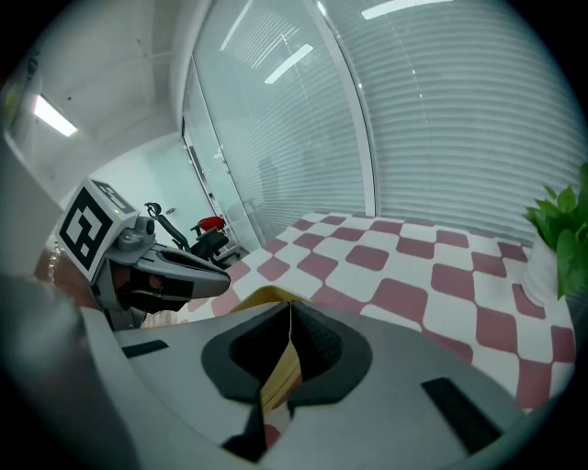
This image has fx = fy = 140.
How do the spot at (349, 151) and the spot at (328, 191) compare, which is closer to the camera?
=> spot at (349, 151)
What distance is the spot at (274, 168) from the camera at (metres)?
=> 0.684
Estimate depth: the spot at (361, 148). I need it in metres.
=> 0.334
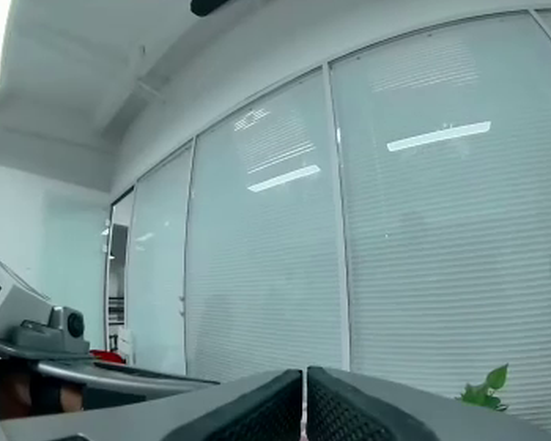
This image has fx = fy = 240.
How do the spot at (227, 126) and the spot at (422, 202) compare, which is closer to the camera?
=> spot at (422, 202)
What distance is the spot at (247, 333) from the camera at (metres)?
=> 1.088
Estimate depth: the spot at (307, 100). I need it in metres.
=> 1.204
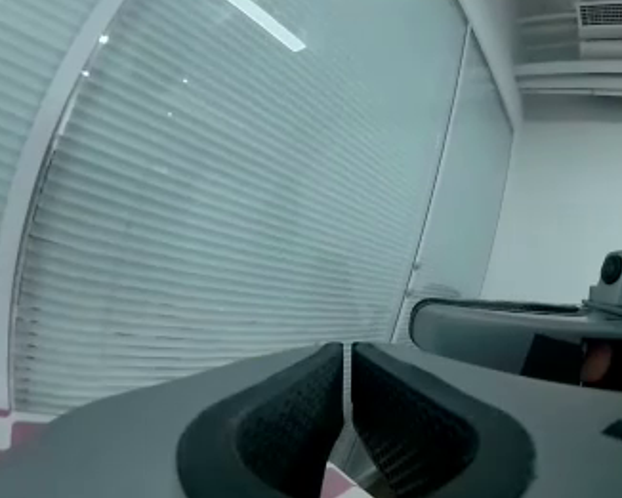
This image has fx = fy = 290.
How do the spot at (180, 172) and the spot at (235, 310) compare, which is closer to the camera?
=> spot at (180, 172)
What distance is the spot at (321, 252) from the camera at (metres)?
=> 0.736
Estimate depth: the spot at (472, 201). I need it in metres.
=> 1.327
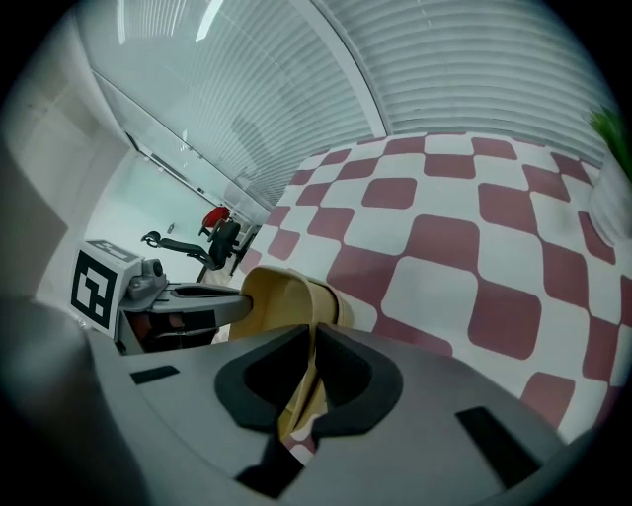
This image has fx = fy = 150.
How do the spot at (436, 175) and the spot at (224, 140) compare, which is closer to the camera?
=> spot at (436, 175)
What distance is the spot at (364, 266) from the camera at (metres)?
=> 0.186
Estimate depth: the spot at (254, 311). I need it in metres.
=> 0.161
